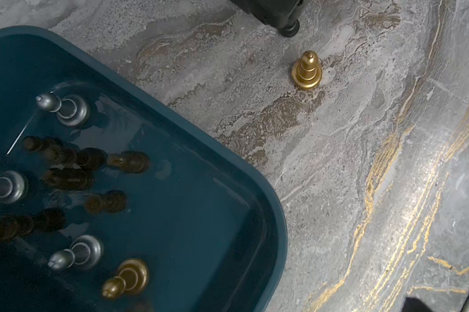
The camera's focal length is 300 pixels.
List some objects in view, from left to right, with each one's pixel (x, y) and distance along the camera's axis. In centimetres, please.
- dark brown chess piece: [33, 144], 22.4 cm
- dark brown chess piece: [54, 154], 21.2 cm
- dark brown chess piece: [64, 179], 21.6 cm
- dark brown chess piece: [90, 159], 23.4 cm
- dark brown chess piece: [114, 201], 23.0 cm
- dark brown chess piece: [129, 161], 22.7 cm
- gold chess piece: [131, 277], 22.5 cm
- gold chess piece: [306, 73], 23.9 cm

